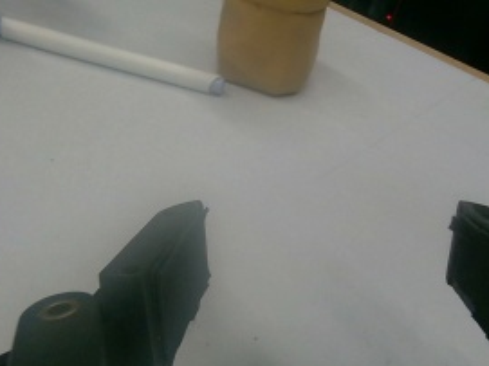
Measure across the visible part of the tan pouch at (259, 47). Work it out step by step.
Actual size ~ 6.4 cm
Edges: (219, 47), (316, 47)
Size in the image = 316 - 219 = 97 px
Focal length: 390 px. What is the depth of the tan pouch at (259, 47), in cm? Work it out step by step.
Depth = focal length * actual size / size in the image = 390 * 6.4 / 97 = 25.7 cm
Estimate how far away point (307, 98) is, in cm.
28.2
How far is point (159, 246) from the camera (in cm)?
7.5
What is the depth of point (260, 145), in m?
0.23
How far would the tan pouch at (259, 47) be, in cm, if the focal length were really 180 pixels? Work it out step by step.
Depth = focal length * actual size / size in the image = 180 * 6.4 / 97 = 11.9 cm
